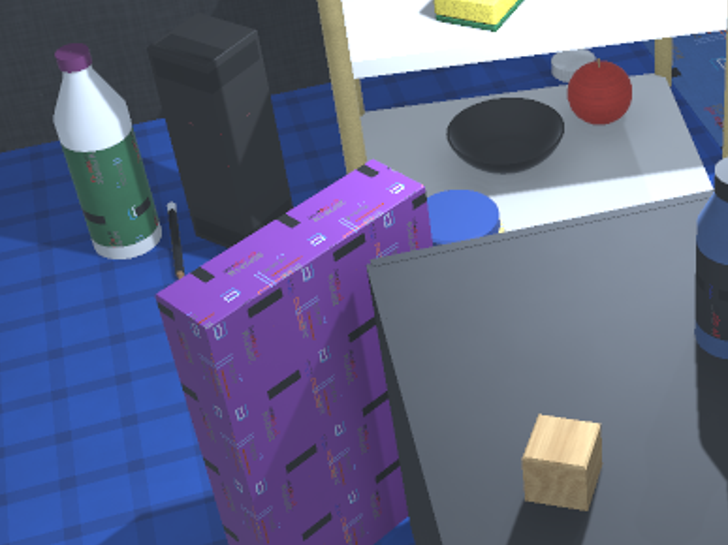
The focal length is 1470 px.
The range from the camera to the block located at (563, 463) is 779 millimeters.
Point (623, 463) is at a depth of 821 millimeters.
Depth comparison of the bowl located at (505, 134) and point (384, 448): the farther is the bowl located at (505, 134).
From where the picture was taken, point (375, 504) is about 1122 millimeters away.
